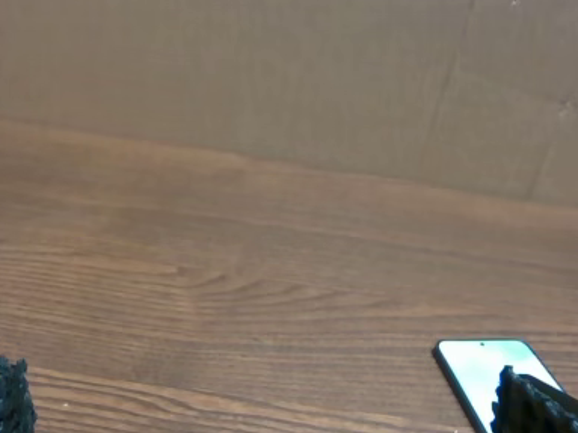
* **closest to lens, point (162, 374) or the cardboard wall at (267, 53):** Point (162, 374).
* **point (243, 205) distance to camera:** 508 millimeters.
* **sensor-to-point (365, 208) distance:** 547 millimeters.
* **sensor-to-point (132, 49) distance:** 579 millimeters.
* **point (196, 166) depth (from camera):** 576 millimeters.
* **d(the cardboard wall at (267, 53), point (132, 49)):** 163 millimeters.
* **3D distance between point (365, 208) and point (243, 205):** 137 millimeters.
